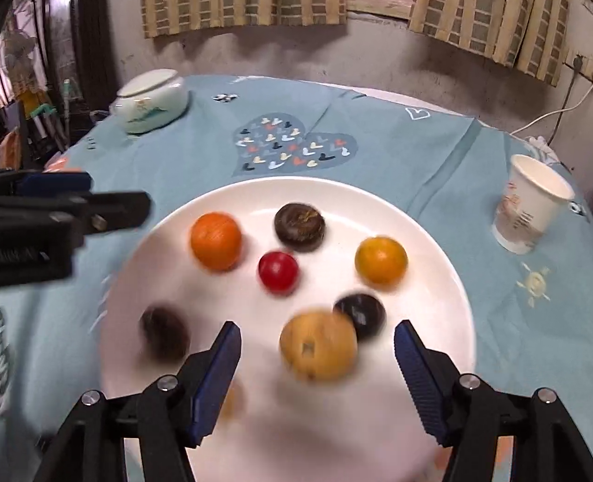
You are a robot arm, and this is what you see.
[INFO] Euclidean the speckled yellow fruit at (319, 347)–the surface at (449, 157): 31 cm
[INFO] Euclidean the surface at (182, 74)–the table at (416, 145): 118 cm
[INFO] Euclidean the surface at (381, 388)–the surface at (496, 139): 41 cm
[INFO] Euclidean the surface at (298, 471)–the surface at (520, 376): 17 cm
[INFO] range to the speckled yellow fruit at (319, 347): 15 cm
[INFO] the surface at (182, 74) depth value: 107 cm
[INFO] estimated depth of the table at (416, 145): 34 cm
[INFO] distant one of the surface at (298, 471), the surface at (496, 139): The surface at (496, 139)
